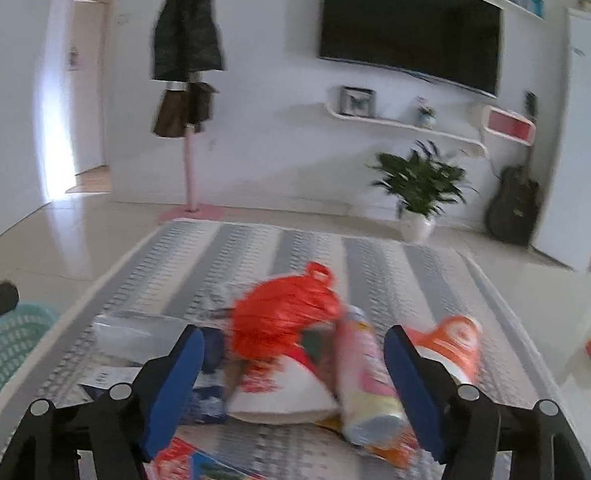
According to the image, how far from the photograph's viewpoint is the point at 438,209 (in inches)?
58.21

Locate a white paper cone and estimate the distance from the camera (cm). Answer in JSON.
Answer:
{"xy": [278, 390], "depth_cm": 24.1}

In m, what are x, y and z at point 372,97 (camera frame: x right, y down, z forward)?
(0.422, -0.790, 1.520)

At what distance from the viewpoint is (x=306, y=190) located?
1785mm

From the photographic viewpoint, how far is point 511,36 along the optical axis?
47.82 inches

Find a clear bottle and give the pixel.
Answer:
(135, 330)

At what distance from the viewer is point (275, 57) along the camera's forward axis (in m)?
1.46

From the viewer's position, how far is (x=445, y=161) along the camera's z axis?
1.61 metres

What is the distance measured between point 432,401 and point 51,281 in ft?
4.80

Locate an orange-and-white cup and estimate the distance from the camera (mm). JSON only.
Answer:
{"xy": [459, 345], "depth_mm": 272}

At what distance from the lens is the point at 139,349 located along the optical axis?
27.5 cm

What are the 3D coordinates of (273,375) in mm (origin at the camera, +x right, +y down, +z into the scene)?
(-20, 120, 251)

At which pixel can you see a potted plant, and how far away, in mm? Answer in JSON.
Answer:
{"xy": [422, 182], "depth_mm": 1383}

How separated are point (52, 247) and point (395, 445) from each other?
70.09 inches

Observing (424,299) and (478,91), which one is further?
(478,91)

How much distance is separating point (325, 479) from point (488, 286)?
1.519ft

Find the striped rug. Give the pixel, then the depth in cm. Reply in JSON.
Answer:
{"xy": [347, 261], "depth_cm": 53.4}

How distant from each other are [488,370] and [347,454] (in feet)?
0.74

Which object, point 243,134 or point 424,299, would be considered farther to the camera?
point 243,134

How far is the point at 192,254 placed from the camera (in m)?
0.51

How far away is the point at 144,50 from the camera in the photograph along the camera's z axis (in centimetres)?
142.9

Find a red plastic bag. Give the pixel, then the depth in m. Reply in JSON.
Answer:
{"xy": [286, 316], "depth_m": 0.276}

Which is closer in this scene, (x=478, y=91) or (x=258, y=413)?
(x=258, y=413)
